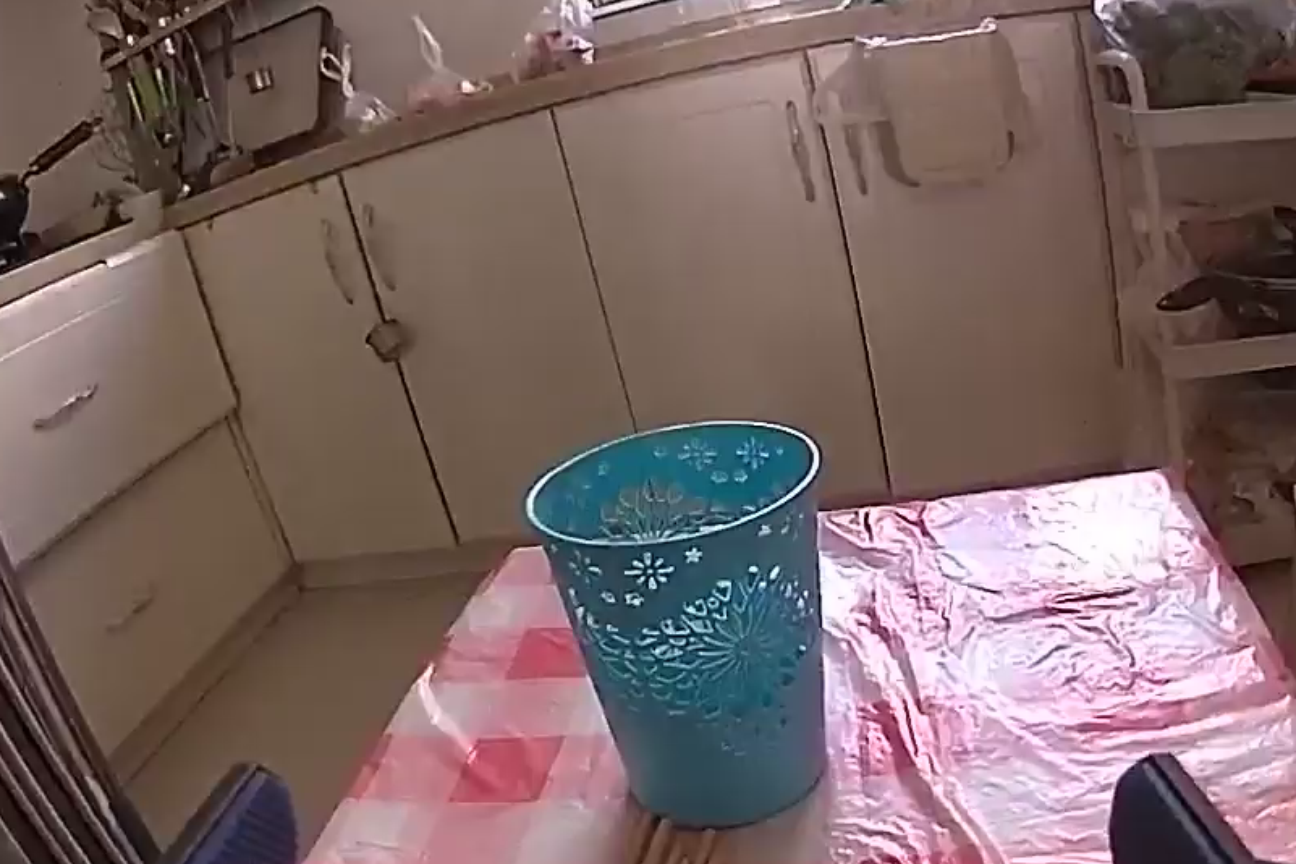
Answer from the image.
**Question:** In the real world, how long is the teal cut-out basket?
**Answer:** 19.3 cm

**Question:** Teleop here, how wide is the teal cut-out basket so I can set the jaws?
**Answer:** 10.5 cm

